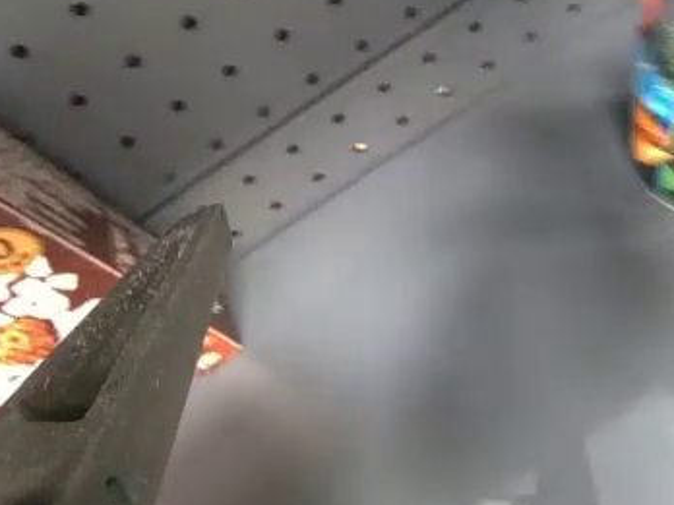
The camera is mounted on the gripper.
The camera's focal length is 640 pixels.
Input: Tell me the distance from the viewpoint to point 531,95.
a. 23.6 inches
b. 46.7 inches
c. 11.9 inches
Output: c.
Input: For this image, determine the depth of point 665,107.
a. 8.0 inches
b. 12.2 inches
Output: a.
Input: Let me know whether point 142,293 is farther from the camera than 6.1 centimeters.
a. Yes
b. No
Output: a.
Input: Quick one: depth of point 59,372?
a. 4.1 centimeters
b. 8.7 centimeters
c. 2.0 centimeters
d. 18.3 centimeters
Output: b.
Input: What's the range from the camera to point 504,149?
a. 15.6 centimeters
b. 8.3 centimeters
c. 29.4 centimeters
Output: c.
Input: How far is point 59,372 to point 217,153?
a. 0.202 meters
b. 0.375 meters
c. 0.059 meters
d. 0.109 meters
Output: a.
